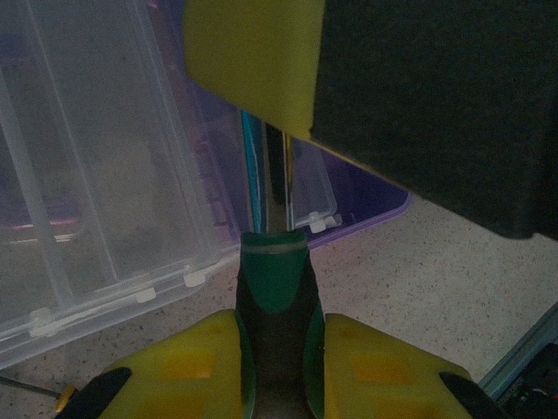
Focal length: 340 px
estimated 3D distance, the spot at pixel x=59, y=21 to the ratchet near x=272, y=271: 11.1 inches
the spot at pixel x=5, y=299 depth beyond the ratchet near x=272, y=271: 5.7 inches
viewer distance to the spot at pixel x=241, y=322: 3.1 inches
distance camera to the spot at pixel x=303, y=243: 3.0 inches
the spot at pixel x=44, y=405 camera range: 8.7 inches
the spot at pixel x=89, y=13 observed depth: 10.1 inches
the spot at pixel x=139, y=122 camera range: 10.3 inches
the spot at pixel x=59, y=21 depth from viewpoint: 9.8 inches
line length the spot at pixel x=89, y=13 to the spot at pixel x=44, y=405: 11.0 inches
